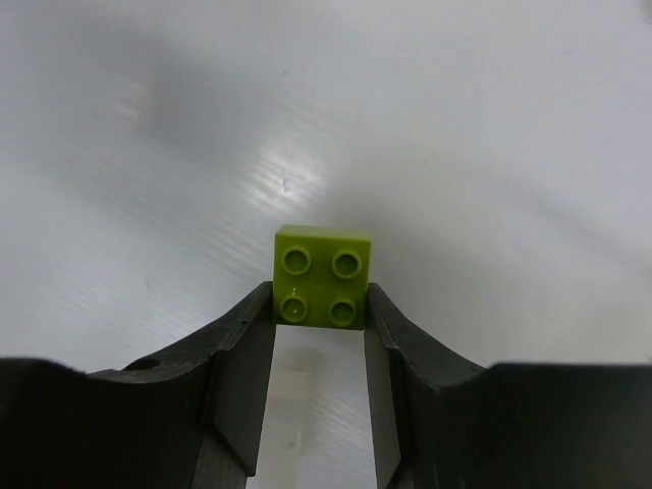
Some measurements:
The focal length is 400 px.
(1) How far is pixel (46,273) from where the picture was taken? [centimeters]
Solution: Approx. 18.5 cm.
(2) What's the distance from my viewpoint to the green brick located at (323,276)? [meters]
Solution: Approx. 0.132 m.
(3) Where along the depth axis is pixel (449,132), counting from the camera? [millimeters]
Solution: Approx. 192 mm.
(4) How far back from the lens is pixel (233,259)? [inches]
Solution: Approx. 7.4 in.
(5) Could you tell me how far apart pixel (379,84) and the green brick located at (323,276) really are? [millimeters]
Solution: Approx. 105 mm.
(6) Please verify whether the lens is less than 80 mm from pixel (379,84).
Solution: No.
